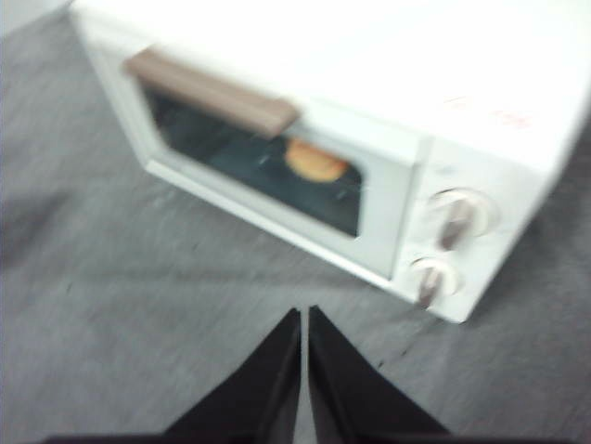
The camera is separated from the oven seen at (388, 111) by 8.9 inches.
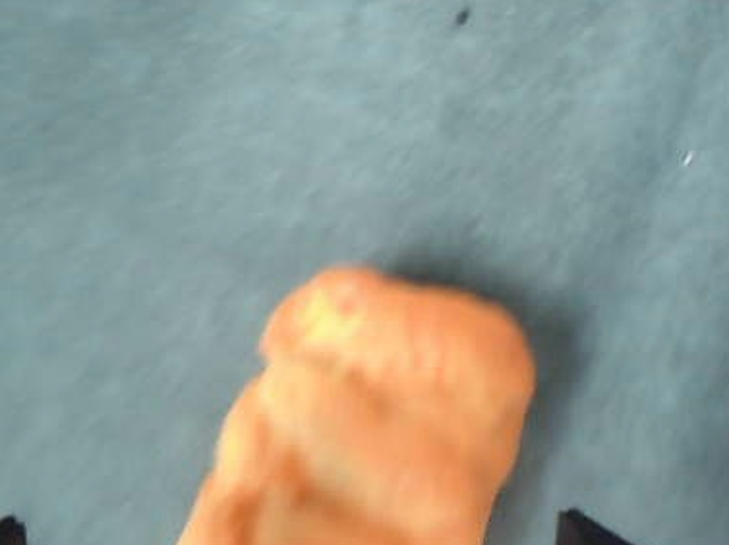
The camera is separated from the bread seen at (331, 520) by 6.2 inches.
